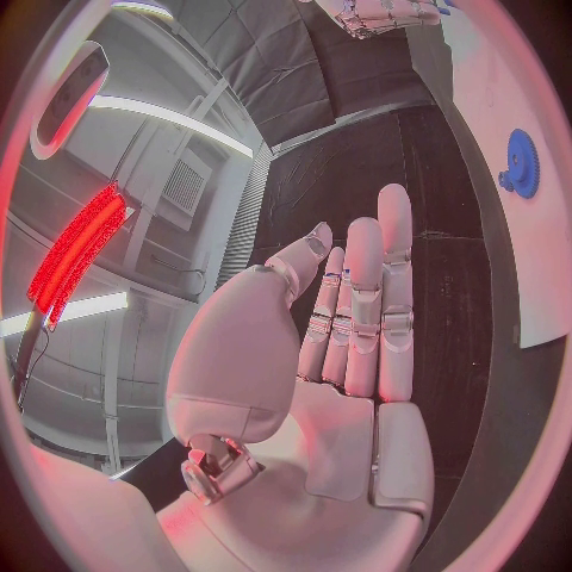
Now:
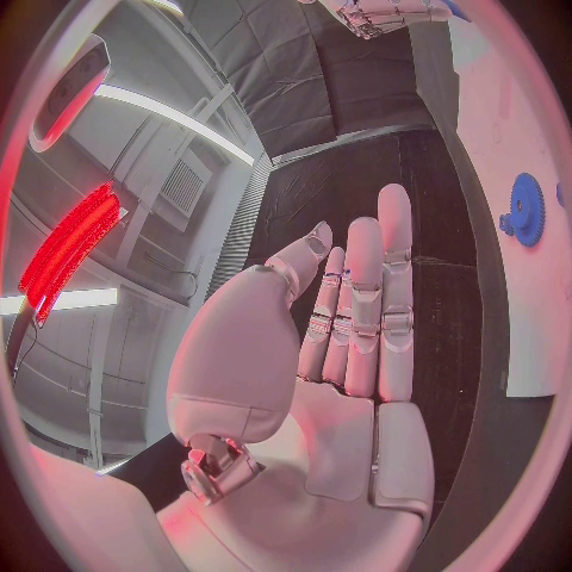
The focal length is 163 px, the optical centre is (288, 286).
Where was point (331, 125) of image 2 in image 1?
[329, 109]
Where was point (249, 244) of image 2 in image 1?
[254, 235]
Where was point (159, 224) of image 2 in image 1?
[163, 226]
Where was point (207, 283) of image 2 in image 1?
[215, 278]
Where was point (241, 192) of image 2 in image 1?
[242, 185]
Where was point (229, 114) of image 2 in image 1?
[225, 109]
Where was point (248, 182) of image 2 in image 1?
[249, 175]
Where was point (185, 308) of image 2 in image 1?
[194, 305]
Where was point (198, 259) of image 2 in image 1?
[204, 255]
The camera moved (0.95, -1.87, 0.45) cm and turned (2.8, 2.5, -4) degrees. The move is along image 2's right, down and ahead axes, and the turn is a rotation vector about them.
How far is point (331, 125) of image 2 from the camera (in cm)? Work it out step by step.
Match in image 1: (329, 109)
Lens distortion: too large to triangulate
Estimated depth ≈ 85.4 cm
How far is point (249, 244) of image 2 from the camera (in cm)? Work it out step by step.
Match in image 1: (254, 235)
Lens distortion: too large to triangulate
Estimated depth ≈ 125.9 cm
